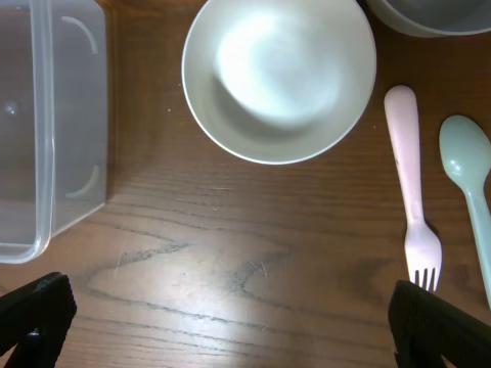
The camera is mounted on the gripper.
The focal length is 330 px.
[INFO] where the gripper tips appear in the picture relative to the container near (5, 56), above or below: below
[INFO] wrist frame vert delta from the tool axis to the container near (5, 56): up by 2.1 inches
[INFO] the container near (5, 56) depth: 10.6 inches
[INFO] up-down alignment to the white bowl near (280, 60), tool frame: up by 2.0 inches
